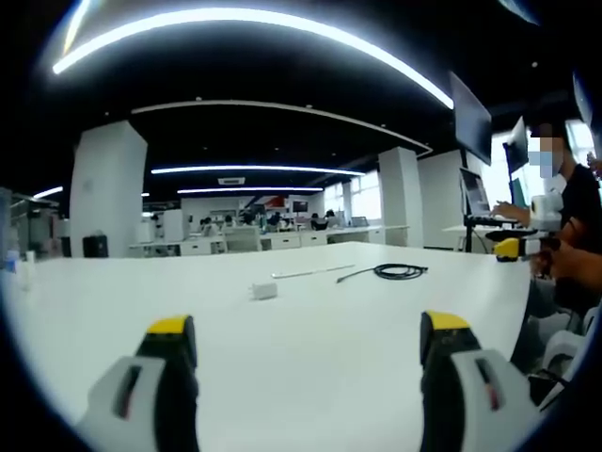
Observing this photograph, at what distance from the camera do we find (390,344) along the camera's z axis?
0.20 m

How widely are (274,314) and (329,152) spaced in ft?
16.13

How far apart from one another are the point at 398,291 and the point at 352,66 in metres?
2.70

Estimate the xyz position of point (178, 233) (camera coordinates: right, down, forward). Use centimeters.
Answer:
(-159.2, 9.7, 212.2)

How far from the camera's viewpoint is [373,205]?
5.89 metres

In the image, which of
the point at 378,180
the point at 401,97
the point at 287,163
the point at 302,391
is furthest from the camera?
the point at 378,180

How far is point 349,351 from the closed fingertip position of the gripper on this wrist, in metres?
0.14

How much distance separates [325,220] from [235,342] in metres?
3.51

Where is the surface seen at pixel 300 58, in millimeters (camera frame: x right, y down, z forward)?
(-55, -2002, 1761)

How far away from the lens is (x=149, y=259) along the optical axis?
88.6 centimetres

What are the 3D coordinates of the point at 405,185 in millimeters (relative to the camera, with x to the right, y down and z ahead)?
(2306, -921, 4057)

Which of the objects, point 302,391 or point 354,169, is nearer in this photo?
point 302,391

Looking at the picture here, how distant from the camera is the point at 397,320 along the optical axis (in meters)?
0.26

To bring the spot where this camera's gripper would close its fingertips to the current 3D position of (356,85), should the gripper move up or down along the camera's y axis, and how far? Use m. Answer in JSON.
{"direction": "up", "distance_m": 2.093}

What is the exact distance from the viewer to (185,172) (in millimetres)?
4694

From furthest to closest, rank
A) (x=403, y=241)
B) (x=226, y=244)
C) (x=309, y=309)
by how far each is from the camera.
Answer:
(x=403, y=241) → (x=226, y=244) → (x=309, y=309)

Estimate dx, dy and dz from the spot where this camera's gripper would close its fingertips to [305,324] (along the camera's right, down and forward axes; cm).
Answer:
(0.3, 10.7, 16.4)

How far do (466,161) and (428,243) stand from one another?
5.00 m

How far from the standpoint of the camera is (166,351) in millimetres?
61

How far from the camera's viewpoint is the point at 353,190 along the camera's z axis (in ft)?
20.63

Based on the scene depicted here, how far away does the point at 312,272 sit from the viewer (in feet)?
2.06

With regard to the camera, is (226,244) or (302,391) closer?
(302,391)

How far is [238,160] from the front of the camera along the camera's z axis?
4.71m

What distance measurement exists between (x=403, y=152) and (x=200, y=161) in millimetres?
5006

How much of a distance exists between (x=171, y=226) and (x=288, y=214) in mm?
4110

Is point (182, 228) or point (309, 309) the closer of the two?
point (309, 309)

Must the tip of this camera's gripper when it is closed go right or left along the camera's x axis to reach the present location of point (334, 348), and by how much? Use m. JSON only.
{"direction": "right", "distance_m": 0.040}
